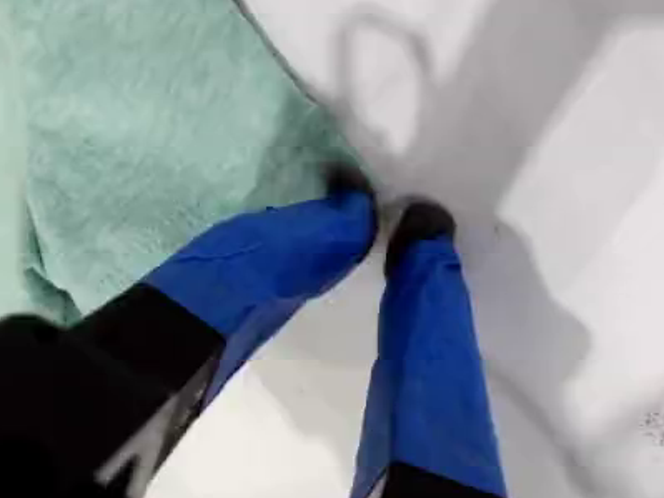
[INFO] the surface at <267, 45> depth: 0.186 m
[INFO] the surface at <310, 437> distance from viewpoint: 0.221 m
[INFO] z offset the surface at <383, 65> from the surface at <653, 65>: 0.028 m
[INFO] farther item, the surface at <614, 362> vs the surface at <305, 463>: The surface at <305, 463>
